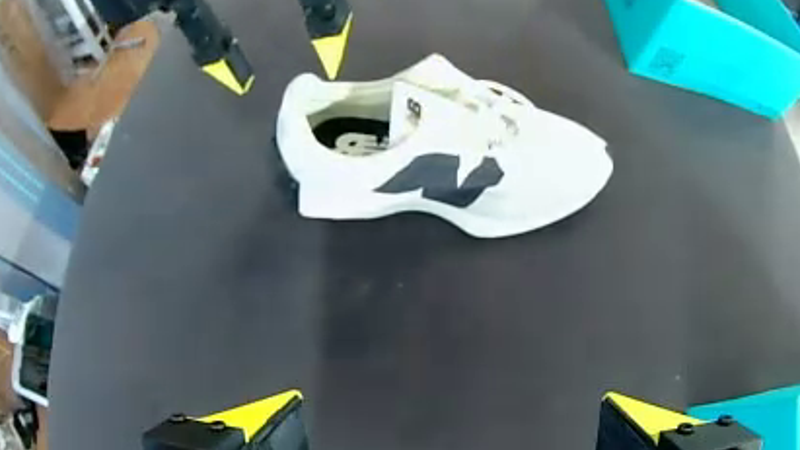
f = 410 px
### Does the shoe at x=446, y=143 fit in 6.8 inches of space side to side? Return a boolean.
true

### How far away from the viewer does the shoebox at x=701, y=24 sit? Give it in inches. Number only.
14

